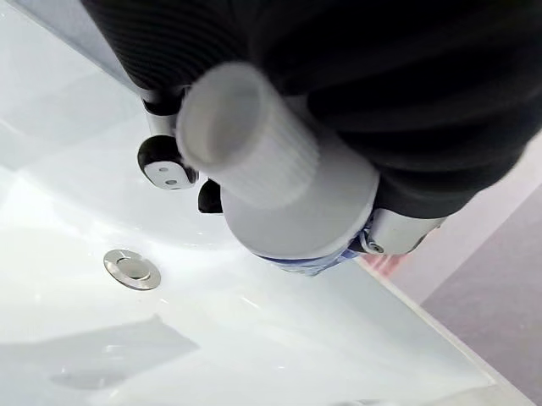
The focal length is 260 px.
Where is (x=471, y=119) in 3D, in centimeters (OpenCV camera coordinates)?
(3.6, -1.7, 4.7)

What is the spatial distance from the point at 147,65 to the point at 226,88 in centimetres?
2.6

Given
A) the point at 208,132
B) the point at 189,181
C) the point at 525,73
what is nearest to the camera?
the point at 525,73

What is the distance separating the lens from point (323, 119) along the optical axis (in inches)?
2.51

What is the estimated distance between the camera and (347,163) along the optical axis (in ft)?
0.229

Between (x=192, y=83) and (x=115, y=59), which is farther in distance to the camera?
(x=115, y=59)

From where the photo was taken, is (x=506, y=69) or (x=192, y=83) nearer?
(x=506, y=69)

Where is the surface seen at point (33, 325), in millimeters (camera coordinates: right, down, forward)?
(-178, 83, 185)

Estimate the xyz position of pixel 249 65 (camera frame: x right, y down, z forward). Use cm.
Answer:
(-0.7, -3.7, 6.4)

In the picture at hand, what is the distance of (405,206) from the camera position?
7.3 centimetres

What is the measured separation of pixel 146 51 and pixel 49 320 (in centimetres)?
22.8

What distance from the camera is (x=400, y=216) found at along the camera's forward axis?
7.8 centimetres

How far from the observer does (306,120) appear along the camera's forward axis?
7.0cm

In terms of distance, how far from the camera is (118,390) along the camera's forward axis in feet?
0.521

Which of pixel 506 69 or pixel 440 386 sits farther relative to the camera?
pixel 440 386

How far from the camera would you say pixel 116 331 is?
0.213 m

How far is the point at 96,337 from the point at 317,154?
0.756 feet

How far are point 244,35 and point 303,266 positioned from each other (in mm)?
74

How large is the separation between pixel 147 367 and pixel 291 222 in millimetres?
186

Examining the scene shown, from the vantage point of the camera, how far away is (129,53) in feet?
0.230

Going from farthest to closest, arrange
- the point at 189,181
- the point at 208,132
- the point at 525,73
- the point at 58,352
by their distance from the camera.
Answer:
1. the point at 58,352
2. the point at 189,181
3. the point at 208,132
4. the point at 525,73

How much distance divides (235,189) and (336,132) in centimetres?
3.4

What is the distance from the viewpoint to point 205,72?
0.233 ft
